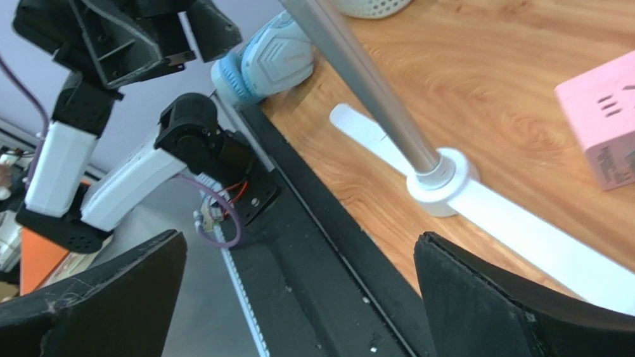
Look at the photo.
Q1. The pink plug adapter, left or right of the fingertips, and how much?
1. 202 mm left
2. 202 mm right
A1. 2.

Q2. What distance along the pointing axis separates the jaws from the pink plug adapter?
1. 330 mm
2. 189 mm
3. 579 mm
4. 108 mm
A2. 4.

